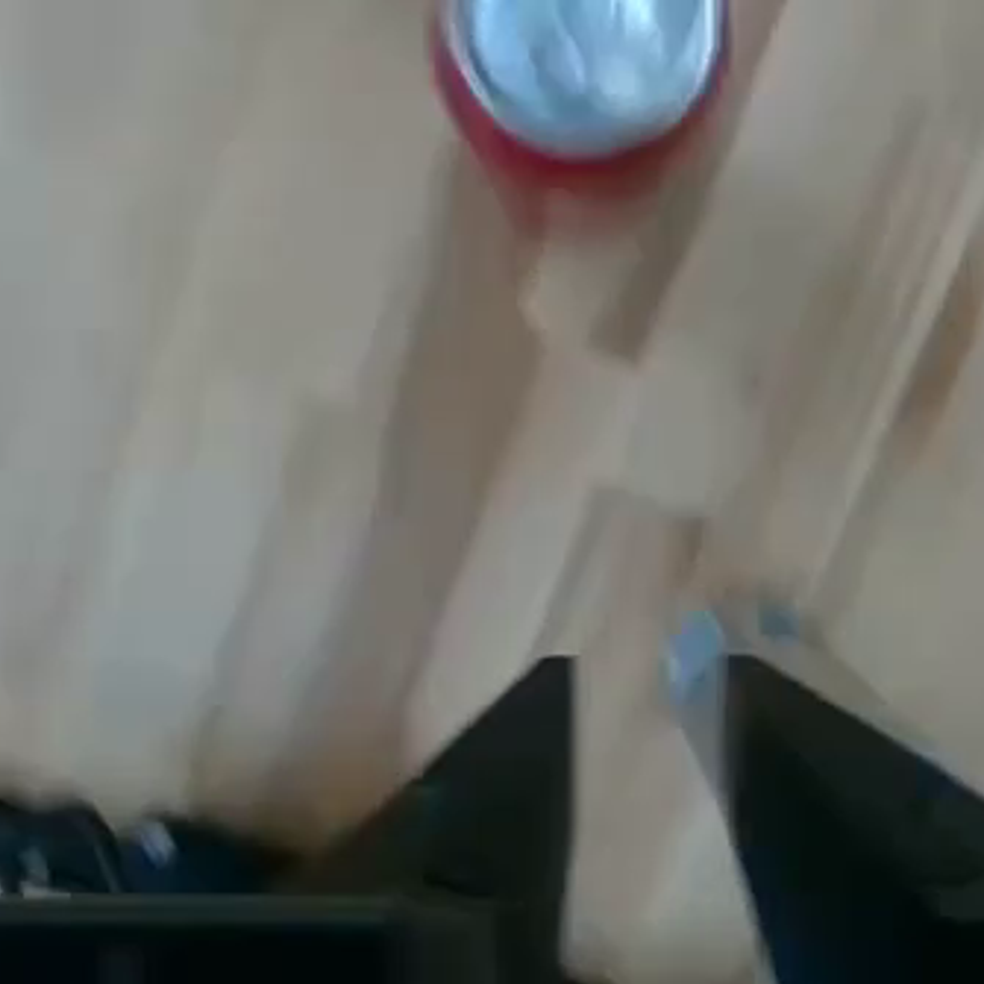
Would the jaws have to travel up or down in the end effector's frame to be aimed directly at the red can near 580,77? up
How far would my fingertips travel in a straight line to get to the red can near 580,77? about 0.136 metres
